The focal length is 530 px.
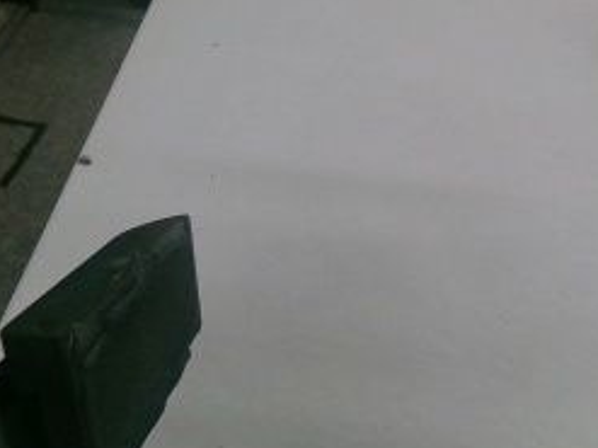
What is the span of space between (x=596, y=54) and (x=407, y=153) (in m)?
0.12

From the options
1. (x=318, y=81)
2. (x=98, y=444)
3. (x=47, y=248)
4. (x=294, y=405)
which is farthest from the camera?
(x=318, y=81)

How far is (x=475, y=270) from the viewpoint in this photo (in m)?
0.16

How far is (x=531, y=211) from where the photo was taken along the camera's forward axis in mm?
176

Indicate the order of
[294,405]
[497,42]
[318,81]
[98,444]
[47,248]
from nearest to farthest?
[98,444], [294,405], [47,248], [318,81], [497,42]

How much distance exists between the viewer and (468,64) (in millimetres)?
223

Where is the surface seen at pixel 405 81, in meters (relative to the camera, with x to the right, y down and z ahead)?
(0.044, -0.059, 0.214)

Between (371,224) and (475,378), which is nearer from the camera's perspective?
(475,378)

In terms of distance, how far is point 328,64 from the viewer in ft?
0.71

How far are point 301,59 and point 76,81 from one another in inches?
44.24

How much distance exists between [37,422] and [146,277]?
2.2 centimetres

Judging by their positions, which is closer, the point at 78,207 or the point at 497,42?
the point at 78,207

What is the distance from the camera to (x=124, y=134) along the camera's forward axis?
0.621 feet

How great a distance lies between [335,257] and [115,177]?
7.6 cm

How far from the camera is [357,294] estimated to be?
0.16m

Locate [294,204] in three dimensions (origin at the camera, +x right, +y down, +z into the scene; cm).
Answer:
(-0.1, -0.6, 17.5)

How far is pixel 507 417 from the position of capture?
0.442ft

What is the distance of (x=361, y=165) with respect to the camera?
18.6 centimetres

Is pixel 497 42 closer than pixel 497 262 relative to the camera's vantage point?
No

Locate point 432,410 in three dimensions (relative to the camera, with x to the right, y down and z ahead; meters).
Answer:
(0.035, 0.050, 0.136)

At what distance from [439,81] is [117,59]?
1182mm

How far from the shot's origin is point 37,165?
1.07m

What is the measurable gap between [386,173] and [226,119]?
2.40 inches
